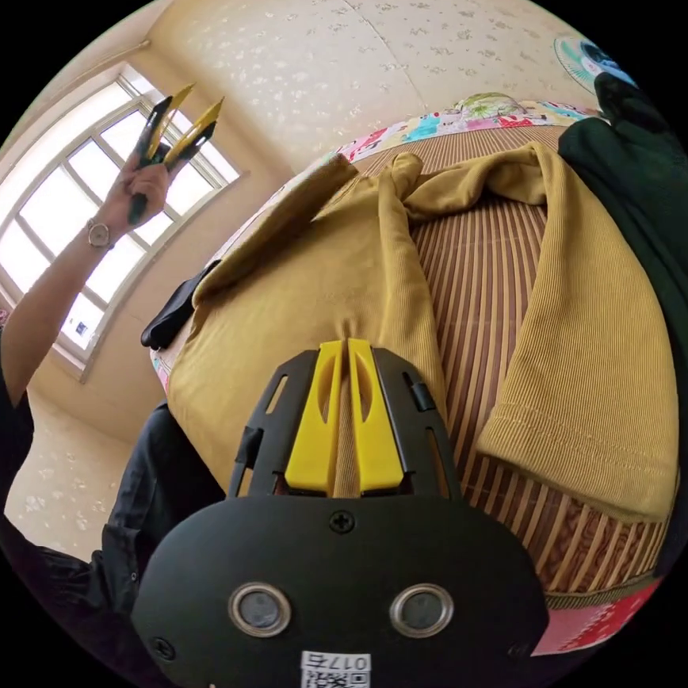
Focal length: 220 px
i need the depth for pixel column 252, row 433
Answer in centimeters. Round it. I'd estimate 7cm.
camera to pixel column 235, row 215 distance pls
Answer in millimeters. Maybe 1384mm.
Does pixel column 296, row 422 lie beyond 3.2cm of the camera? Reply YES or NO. YES
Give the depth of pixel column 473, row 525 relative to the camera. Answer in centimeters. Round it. Roughly 4cm from the viewpoint.
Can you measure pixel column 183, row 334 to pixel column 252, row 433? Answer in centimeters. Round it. They're about 60cm apart.
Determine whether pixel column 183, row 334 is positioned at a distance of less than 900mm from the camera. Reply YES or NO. YES
